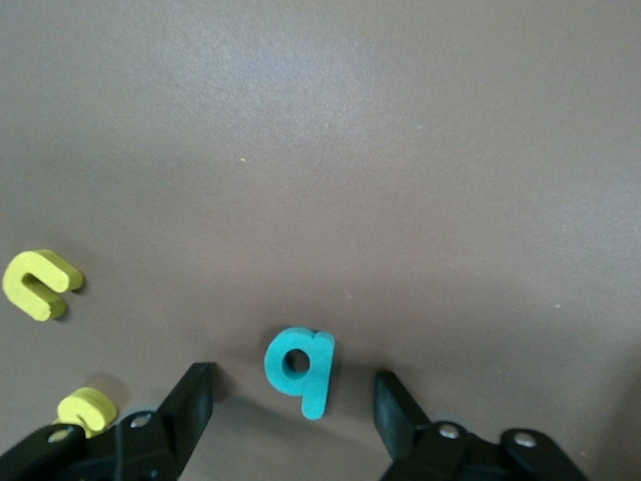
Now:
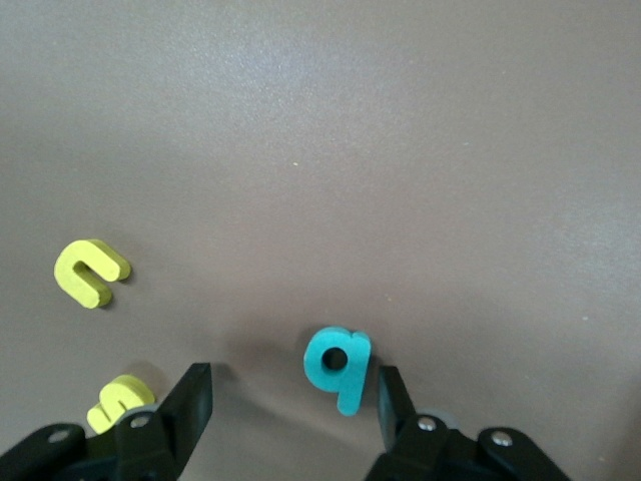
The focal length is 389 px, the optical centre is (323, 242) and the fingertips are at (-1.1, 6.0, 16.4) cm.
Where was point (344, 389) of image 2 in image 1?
[307, 392]
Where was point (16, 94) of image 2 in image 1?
out of view
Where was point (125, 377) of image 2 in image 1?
[85, 389]
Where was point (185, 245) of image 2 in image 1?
[136, 250]
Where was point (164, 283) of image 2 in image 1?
[118, 290]
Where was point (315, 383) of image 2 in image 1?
[277, 387]
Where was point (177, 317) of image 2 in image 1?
[134, 325]
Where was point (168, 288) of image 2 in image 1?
[122, 295]
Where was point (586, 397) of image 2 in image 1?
[563, 389]
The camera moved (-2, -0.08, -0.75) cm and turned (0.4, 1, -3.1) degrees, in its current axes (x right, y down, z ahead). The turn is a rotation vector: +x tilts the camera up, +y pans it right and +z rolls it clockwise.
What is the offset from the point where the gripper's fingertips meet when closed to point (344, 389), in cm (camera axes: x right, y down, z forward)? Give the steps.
In image 1: (307, 392)
Lens distortion: small
With the camera's turn undone = (307, 392) rotated by (-0.4, -1, 3.1) degrees = (292, 394)
Disparity in x = 292 - 344 = -52 px
Pixels from centre = 292 - 323 = -31 px
Depth = (focal length * move right - pixels from centre * move ahead) / disparity = (389 * (-2) - (-31) * (-0.75)) / (-52) = (-778 - 23.25) / (-52) = -801.25 / (-52) = 15.4 cm
Right of the camera = (x - centre x) * depth / focal length = (344 - 323) * 15.4 / 389 = 0.8 cm
Down from the camera = (y - centre y) * depth / focal length = (389 - 242) * 15.4 / 389 = 5.8 cm
Offset = (right, down, depth) - fingertips = (0.8, 5.8, 15.4) - (-1.1, 6.0, 16.4) = (1.9, -0.2, -1.0) cm
If I closed now, would that point be between the fingertips? yes
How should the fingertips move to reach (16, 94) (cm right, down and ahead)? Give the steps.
In image 1: out of view, so can't triangulate
Estimated depth ≈ 15.9 cm
Right of the camera ≈ -12.7 cm
Down from the camera ≈ -6.1 cm
Offset = (right, down, depth) - fingertips = (-12.7, -6.1, 15.9) - (-1.1, 6.0, 16.4) = (-11.6, -12.1, -0.5) cm
If I closed now, would that point be between the fingertips? no
